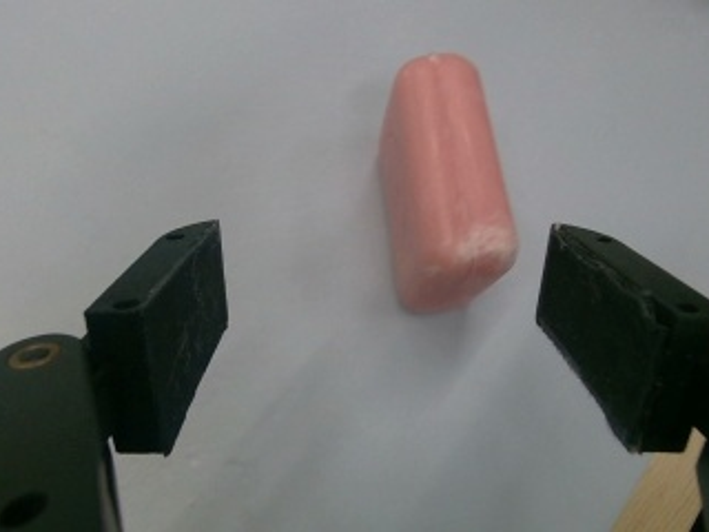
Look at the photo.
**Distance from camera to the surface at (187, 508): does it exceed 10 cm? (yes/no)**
Yes

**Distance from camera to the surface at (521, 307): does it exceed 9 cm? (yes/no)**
Yes

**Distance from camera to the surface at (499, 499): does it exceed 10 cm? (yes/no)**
Yes

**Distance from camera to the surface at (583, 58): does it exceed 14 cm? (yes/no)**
Yes

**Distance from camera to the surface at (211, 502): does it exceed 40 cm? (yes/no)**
No

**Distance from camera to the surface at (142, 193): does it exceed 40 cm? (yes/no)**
No

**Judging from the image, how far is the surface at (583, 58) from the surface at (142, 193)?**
21.3 cm

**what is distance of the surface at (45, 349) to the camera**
7.4 cm

